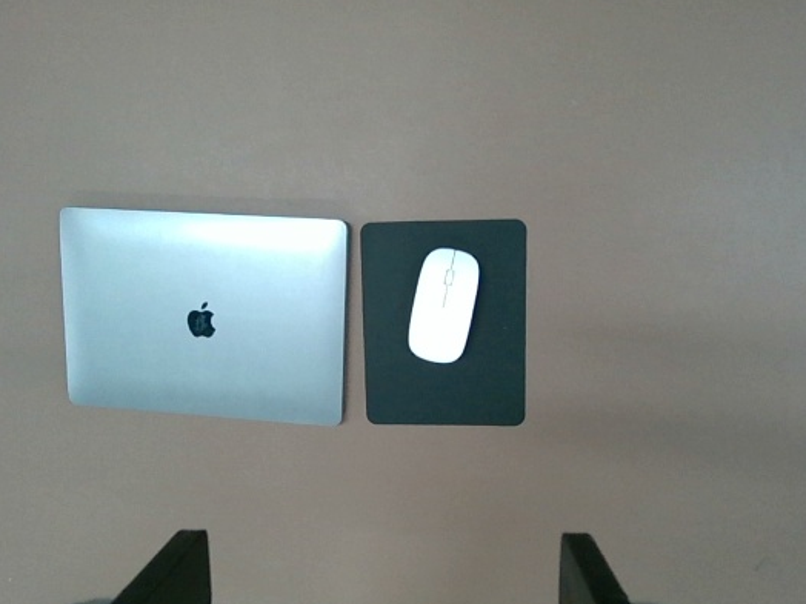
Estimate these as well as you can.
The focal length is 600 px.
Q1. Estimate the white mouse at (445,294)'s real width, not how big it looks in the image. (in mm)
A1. Close to 58mm.

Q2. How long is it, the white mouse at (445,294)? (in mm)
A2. close to 113mm

